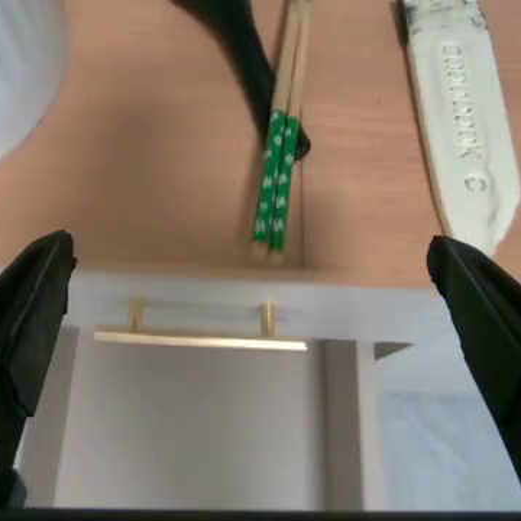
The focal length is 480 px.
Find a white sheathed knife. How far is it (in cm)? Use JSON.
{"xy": [450, 57], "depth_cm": 24.3}
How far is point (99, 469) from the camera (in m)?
0.55
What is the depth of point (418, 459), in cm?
88.7
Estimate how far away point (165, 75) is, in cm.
24.2
